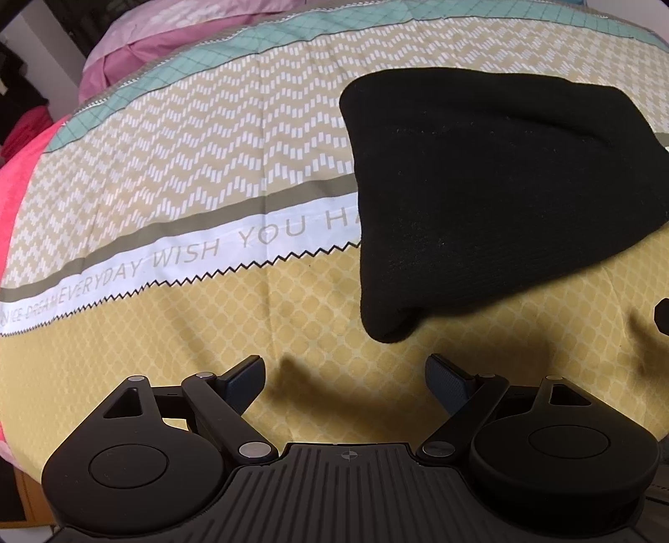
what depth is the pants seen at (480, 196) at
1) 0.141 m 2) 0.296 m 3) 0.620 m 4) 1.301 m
1
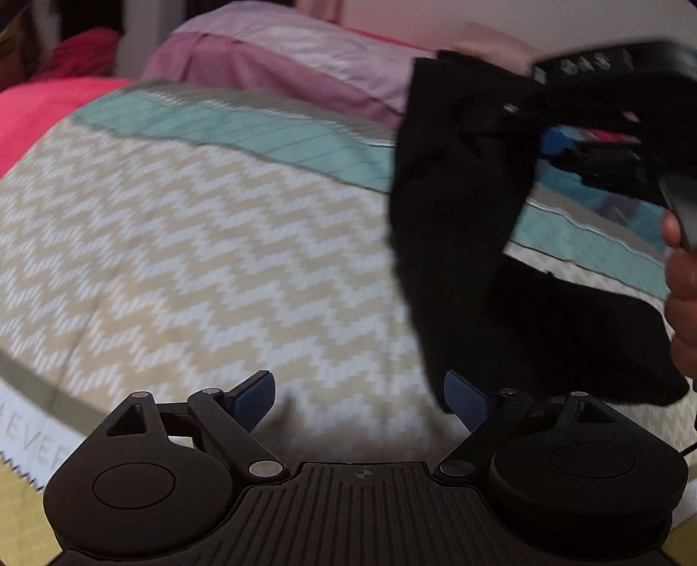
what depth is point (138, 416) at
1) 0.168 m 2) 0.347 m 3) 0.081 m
3
